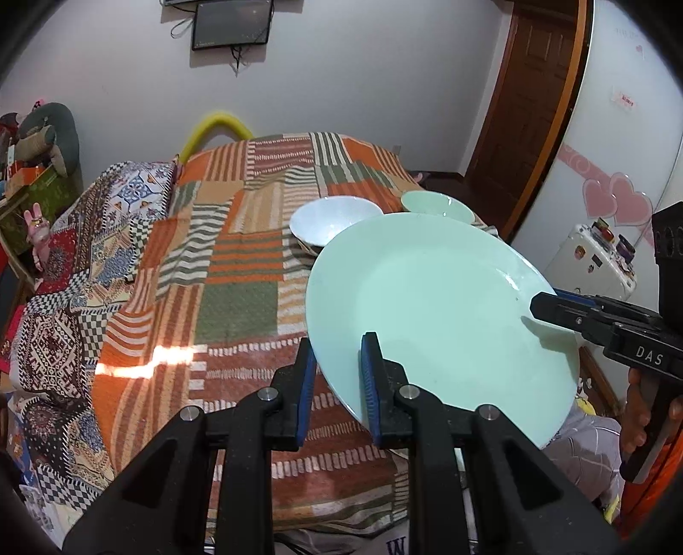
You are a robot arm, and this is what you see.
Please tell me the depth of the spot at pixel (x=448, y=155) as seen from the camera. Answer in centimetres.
210.3 centimetres

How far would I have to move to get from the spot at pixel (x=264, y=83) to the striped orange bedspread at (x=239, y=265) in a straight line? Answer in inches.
52.2 inches

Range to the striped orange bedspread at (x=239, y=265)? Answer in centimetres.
38.0 centimetres

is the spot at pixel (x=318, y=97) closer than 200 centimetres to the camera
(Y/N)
Y

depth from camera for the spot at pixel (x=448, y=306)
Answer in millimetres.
151 millimetres

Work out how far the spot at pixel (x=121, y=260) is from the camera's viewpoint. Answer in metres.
0.451 metres

